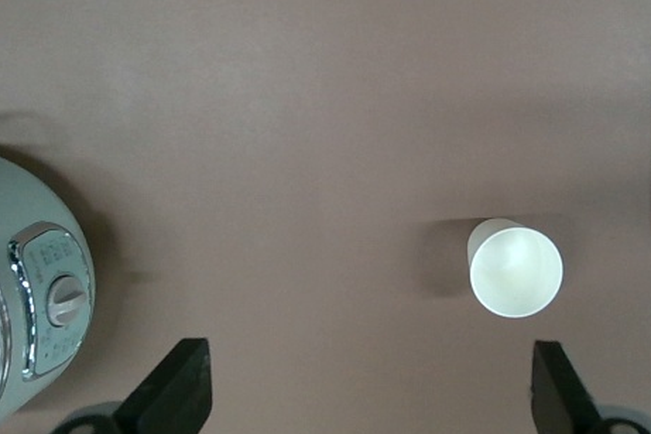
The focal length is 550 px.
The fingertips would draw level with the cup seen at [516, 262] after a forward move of 0.30 m.
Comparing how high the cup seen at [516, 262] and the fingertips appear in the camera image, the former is higher.
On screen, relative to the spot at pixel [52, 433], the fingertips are higher.
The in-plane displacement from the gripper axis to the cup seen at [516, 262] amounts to 0.10 m to the right and 0.05 m down.
